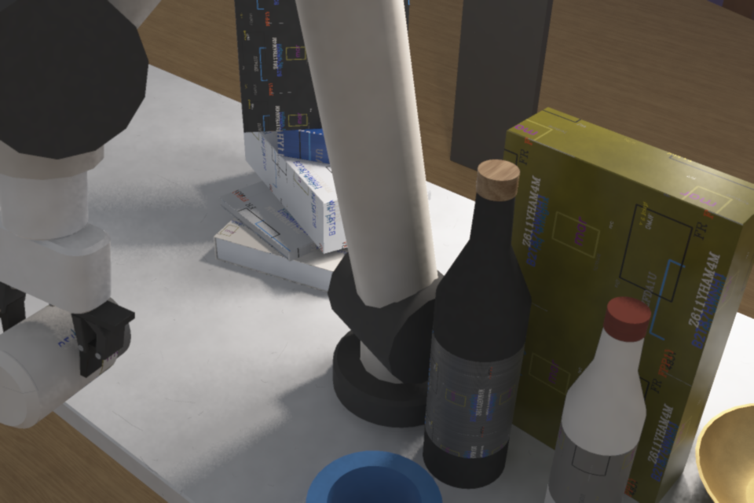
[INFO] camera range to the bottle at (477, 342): 679 millimetres
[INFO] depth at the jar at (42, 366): 595 millimetres
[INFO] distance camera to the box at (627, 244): 661 millimetres
